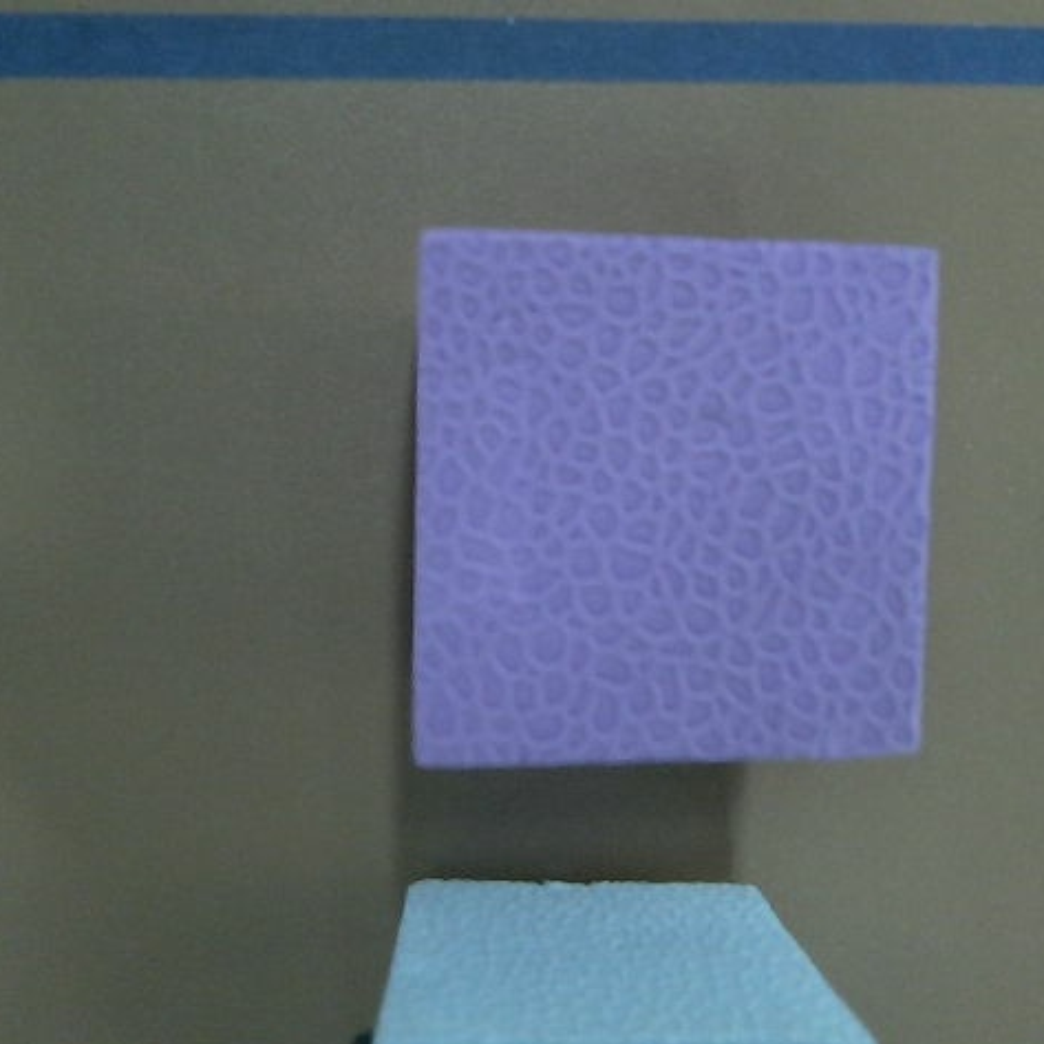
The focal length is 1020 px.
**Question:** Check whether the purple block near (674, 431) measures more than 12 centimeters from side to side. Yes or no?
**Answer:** No.

